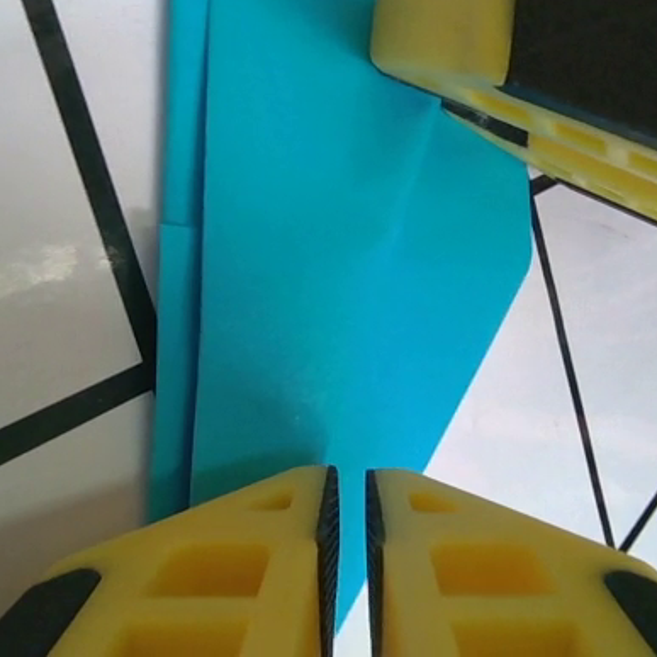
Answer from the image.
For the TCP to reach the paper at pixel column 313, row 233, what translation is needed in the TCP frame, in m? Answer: 0.01 m to the left; 0.03 m up; 0.03 m forward
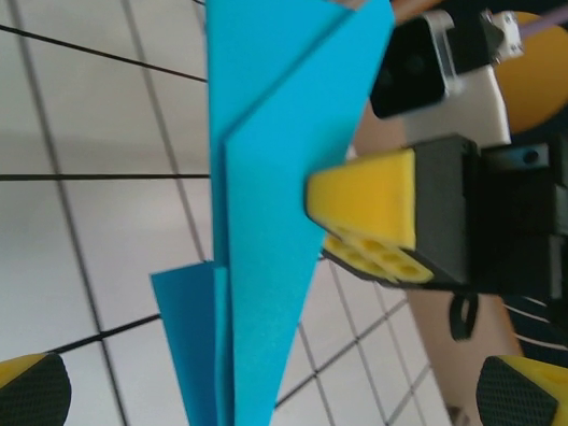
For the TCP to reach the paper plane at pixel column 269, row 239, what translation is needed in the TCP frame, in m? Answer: 0.00 m to the left; 0.00 m up; 0.05 m forward
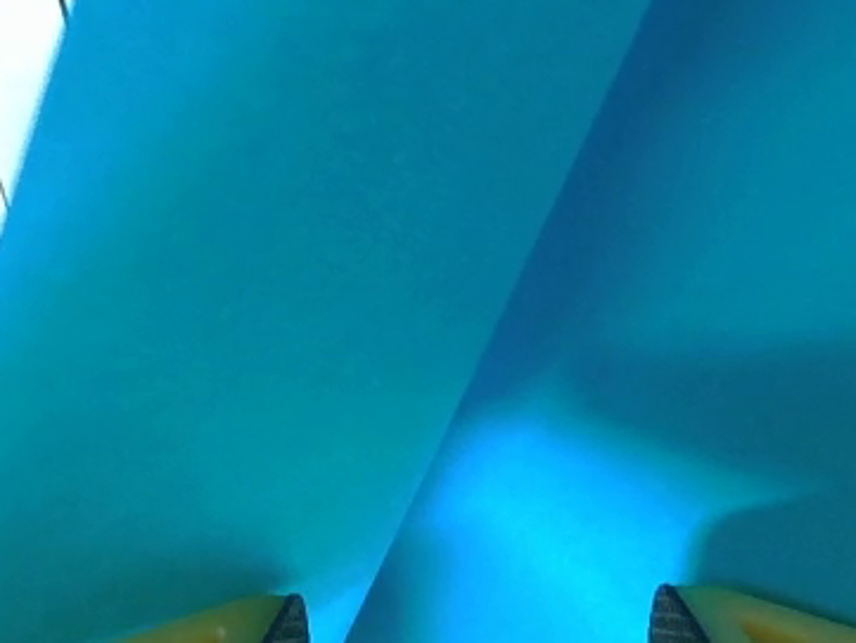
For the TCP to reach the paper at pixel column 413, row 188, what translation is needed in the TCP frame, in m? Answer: 0.01 m to the left; 0.05 m up; 0.00 m forward
